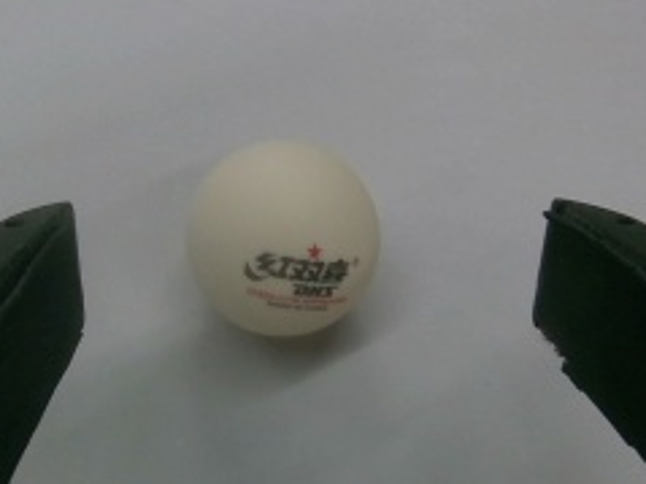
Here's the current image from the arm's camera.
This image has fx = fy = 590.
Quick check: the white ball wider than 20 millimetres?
yes
